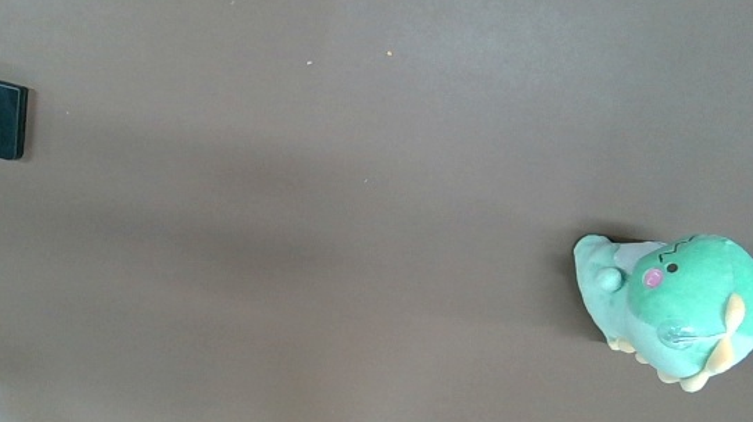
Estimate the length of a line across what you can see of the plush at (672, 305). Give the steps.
Physical span ≈ 12.1 cm
Edge pixels: (672, 243), (672, 382)
Span in the image = 382 - 243 = 139 px
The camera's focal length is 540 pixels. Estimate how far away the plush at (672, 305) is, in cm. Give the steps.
Depth = focal length × physical span / span in the image = 540 × 12.1 / 139 = 47.0 cm
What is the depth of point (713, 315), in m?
0.423
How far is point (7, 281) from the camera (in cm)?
66.4
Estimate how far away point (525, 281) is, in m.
0.613
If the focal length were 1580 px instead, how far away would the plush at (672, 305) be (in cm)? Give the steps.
Depth = focal length × physical span / span in the image = 1580 × 12.1 / 139 = 137.5 cm
